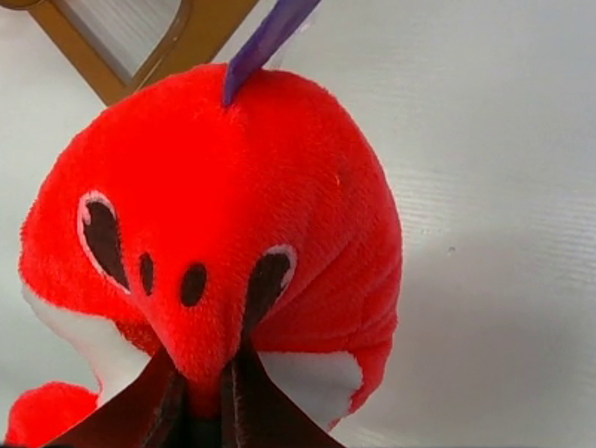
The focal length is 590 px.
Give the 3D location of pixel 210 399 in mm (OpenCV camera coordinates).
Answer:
(-16, 32, 104)

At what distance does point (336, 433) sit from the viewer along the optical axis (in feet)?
1.116

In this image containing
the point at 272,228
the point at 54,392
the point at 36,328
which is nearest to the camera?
the point at 272,228

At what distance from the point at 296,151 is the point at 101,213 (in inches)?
1.71

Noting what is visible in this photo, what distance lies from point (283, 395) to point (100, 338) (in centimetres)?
7.0

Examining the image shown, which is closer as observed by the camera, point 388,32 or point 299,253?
point 299,253

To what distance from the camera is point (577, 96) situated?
31.3 centimetres

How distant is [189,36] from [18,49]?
0.672 feet

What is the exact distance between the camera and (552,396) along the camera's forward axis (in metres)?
0.301

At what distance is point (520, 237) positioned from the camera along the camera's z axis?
1.033 feet

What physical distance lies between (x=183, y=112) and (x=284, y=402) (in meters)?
0.066

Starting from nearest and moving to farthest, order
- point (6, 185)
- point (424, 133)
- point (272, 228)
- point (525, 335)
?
point (272, 228), point (525, 335), point (424, 133), point (6, 185)

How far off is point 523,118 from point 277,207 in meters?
0.241

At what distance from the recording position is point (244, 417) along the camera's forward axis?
0.085 m

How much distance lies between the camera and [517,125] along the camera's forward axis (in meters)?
0.322

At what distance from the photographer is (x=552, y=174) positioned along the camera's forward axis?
1.027ft

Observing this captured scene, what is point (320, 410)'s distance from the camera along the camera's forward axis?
0.498ft

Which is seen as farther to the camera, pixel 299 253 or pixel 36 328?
pixel 36 328

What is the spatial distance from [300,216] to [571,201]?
230mm

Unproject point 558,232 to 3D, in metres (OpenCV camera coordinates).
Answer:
(0.129, 0.005, 0.309)

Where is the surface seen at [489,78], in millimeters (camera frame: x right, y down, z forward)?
(101, -77, 331)

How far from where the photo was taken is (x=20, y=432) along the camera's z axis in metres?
0.169
